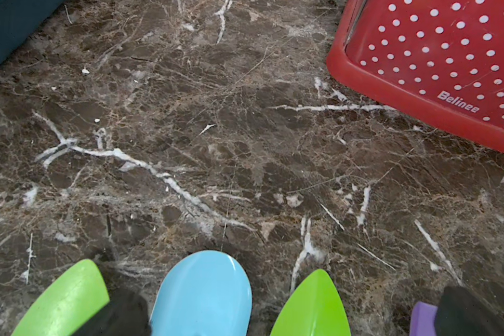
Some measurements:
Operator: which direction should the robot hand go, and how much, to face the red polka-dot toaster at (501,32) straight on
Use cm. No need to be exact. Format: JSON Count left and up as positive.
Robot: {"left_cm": -17, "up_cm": 3}
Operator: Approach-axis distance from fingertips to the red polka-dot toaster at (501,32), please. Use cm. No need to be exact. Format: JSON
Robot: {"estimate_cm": 21}
